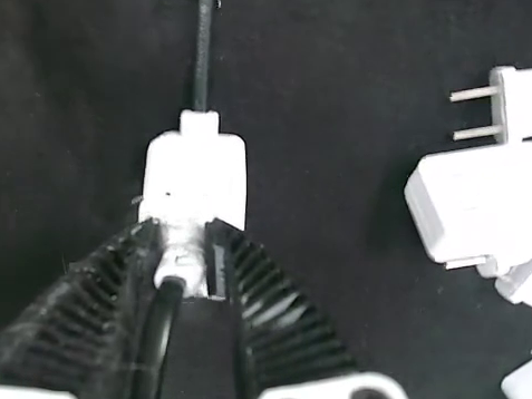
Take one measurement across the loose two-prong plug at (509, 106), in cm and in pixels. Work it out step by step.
Physical size ~ 2.1 cm
Edges: (509, 67), (509, 143)
Size in pixels = 143 - 67 = 76 px
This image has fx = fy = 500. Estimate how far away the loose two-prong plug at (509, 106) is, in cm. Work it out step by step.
Distance = focal length * physical size / size in pixels = 500 * 2.1 / 76 = 13.8 cm
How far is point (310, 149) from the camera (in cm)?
15.2
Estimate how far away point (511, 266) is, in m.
0.144
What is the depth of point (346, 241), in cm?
16.5
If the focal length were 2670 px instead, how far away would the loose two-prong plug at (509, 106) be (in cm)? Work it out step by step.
Distance = focal length * physical size / size in pixels = 2670 * 2.1 / 76 = 73.8 cm
